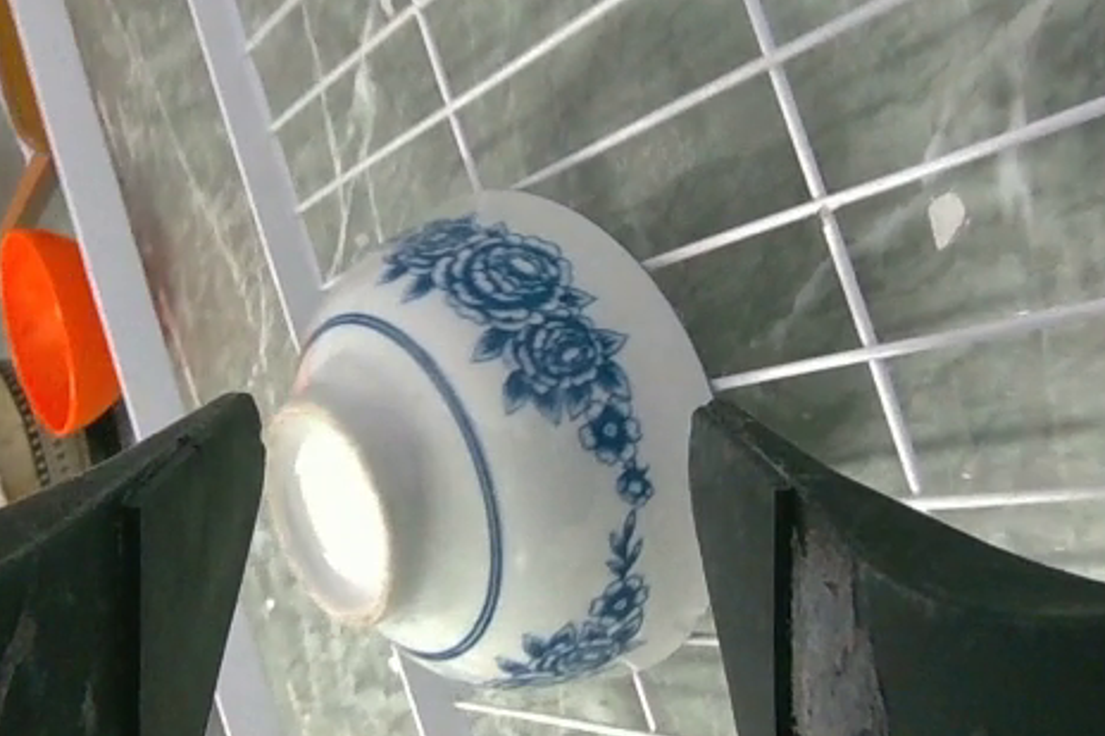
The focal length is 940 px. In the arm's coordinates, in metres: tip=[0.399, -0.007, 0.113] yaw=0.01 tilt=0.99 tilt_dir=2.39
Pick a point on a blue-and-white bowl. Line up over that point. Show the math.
Blue-and-white bowl: at (479, 439)
Where the gripper would land: (648, 358)
Gap right in the image ≈ -0.015 m
Gap up in the image ≈ -0.013 m
Image right, in the arm's axes = (cos(yaw), sin(yaw)) = (cos(0.01), sin(0.01)) = (1.000, 0.010)
Image up, in the arm's axes = (-sin(yaw), cos(yaw)) = (-0.010, 1.000)
Move = gap right × image right + gap up × image up = -0.015 × (1.000, 0.010) + (-0.013) × (-0.010, 1.000) = (-0.015, -0.013) m
Target = tip + move = (0.399, -0.007) + (-0.015, -0.013) = (0.384, -0.020) m
Length of the move = √((-0.015)² + (-0.013)²) = 0.01985 m
Lined up before the move (within 0.02 m)? 0.01985 < 0.02, so yes
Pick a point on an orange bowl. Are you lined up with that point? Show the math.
Orange bowl: at (72, 332)
Where the gripper would land: (648, 358)
Gap right in the image ≈ -0.365 m
Gap up in the image ≈ -0.080 m (measured in the arm's xy plane; from this camera angle, the point appears above the landing spot)
Image right, in the arm's axes = (cos(yaw), sin(yaw)) = (cos(0.01), sin(0.01)) = (1.000, 0.010)
Image up, in the arm's axes = (-sin(yaw), cos(yaw)) = (-0.010, 1.000)
Move = gap right × image right + gap up × image up = -0.365 × (1.000, 0.010) + (-0.080) × (-0.010, 1.000) = (-0.364, -0.084) m
Target = tip + move = (0.399, -0.007) + (-0.364, -0.084) = (0.035, -0.091) m
Length of the move = √((-0.364)² + (-0.084)²) = 0.374 m
Lined up (within 0.02 m)? 0.374 ≥ 0.02, so no
